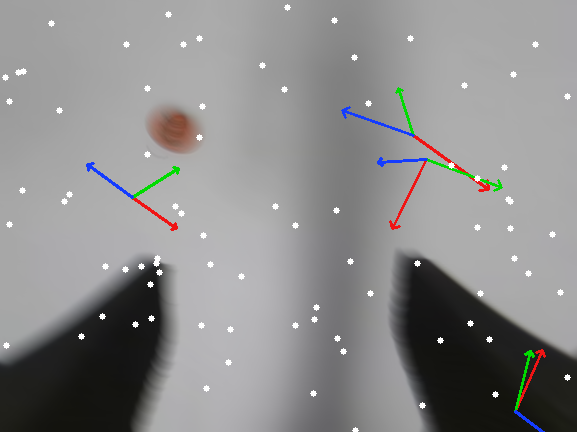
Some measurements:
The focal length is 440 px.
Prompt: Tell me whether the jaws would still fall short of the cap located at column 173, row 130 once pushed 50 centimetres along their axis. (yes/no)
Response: No.

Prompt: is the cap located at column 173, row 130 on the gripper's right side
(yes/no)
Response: No.

